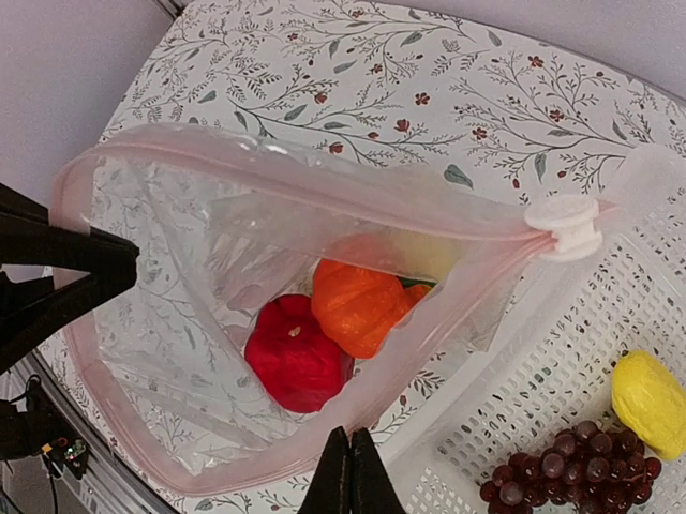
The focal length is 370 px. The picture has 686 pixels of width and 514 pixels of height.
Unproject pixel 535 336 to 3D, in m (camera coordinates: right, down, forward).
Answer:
(0.167, 0.071, 0.284)

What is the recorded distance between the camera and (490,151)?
0.332 m

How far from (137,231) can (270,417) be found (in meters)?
0.290

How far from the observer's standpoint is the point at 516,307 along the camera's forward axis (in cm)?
29.3

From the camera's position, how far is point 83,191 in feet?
0.301

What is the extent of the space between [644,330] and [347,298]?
0.280 metres

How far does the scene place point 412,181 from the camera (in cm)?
34.0

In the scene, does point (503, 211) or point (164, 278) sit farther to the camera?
point (164, 278)

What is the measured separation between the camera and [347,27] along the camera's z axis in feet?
1.354

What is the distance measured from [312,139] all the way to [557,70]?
0.294 m

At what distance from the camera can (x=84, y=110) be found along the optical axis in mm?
498

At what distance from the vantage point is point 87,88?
486 millimetres

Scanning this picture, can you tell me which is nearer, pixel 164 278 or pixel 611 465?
pixel 611 465

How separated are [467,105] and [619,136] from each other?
17.1 centimetres

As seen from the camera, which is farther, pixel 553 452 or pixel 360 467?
pixel 553 452

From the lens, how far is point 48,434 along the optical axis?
0.378 metres

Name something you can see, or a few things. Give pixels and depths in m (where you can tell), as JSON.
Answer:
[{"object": "pink zipper strip", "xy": [322, 177]}, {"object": "orange fruit", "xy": [359, 305], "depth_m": 0.221}, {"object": "red pepper", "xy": [292, 353], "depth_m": 0.229}, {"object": "white slider", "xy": [565, 225]}]

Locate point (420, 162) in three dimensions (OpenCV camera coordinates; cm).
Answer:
(7.5, -9.2, 34.8)
